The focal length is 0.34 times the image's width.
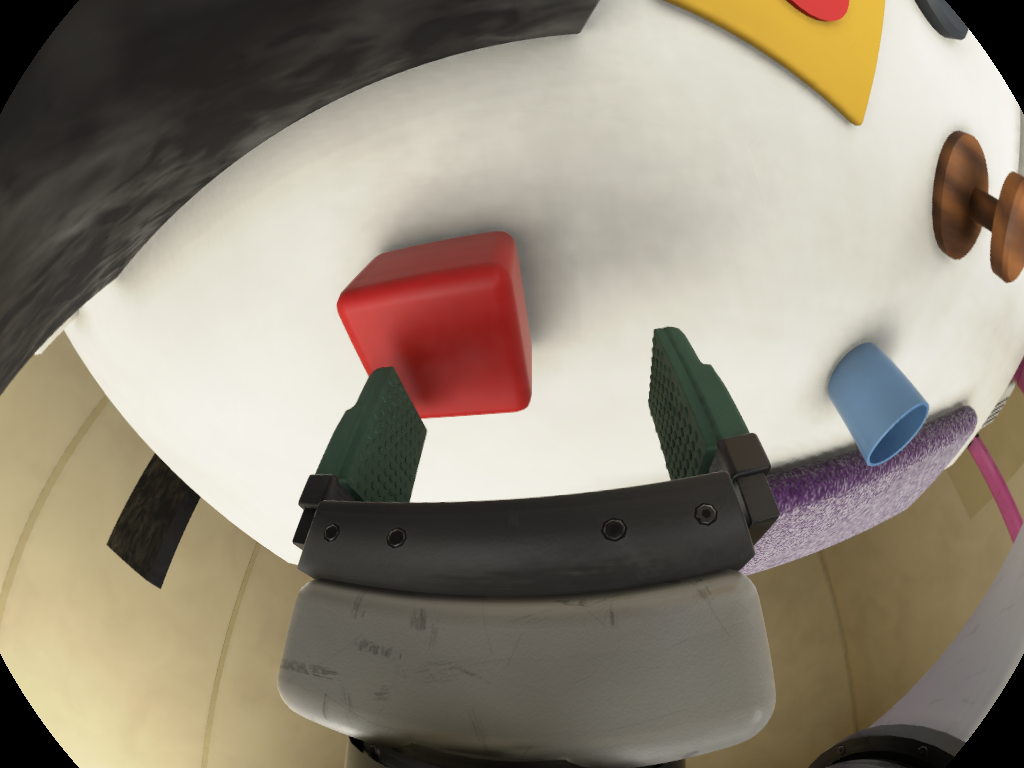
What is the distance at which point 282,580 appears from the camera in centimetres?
141.8

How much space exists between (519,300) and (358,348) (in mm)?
72

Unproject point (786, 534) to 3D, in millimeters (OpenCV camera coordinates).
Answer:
(324, 177, 295)

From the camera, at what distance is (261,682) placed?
975mm

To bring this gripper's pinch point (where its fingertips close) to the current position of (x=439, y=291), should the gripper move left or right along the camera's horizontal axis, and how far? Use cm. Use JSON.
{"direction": "left", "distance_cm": 3.2}

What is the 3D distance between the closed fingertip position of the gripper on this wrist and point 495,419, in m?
0.118

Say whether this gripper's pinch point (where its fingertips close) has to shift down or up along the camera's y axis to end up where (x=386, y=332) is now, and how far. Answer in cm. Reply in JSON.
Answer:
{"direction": "up", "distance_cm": 2.1}

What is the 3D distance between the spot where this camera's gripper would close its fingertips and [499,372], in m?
0.018

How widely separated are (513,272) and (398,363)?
0.061 metres

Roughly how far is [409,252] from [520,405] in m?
0.087

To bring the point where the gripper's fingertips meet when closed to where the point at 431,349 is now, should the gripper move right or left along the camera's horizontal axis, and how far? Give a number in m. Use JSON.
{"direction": "left", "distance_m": 0.038}

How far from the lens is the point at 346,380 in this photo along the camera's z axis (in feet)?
0.744

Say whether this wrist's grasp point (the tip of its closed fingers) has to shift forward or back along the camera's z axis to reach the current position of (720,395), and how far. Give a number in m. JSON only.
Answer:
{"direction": "back", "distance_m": 0.049}

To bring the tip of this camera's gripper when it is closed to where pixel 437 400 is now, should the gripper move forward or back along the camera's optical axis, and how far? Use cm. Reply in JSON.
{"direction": "forward", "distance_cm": 2.6}

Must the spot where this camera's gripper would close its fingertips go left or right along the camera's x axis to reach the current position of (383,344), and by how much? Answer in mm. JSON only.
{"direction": "left", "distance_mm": 59}

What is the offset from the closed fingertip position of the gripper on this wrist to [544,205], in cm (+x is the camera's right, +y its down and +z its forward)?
(1.0, -8.4, 1.6)

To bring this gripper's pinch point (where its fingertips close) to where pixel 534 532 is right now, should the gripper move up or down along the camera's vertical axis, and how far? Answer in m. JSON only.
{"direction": "down", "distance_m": 0.027}

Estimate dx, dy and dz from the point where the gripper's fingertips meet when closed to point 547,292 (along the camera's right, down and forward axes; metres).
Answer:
(0.013, -0.049, 0.047)

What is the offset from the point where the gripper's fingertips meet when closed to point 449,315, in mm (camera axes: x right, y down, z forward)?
(-29, -26, -4)

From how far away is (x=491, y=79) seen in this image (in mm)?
108
